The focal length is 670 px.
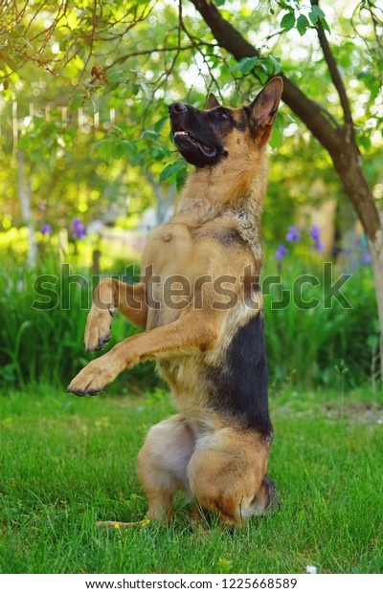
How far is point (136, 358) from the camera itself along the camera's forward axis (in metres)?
3.37

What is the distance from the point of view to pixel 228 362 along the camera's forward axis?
367 cm

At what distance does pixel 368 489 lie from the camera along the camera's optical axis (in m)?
3.86

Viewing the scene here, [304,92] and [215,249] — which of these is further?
[304,92]

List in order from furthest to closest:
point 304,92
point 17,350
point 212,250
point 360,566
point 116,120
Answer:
point 116,120 > point 17,350 > point 304,92 > point 212,250 > point 360,566

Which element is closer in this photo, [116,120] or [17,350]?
[17,350]

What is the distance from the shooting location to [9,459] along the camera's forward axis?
167 inches

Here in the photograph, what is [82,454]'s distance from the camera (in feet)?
15.2

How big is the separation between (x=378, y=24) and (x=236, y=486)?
11.5ft

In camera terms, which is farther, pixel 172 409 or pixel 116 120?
pixel 116 120

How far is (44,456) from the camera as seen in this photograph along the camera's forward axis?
4363mm

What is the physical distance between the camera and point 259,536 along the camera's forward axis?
334 cm

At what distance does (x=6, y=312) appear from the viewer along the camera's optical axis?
727cm

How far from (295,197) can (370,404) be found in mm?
10133

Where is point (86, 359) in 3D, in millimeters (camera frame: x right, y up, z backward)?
(-1116, -667, -7125)

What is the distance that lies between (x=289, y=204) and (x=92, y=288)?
30.0ft

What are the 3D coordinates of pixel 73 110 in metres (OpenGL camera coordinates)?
(-0.76, 1.20, -4.31)

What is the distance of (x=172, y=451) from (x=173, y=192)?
10.1 m

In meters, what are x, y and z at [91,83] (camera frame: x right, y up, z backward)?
(-0.68, 1.45, -4.55)

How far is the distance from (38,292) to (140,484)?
3.83 meters

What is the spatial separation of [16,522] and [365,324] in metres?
5.56

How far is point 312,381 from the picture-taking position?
7.54m

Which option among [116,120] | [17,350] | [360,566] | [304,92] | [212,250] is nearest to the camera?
[360,566]
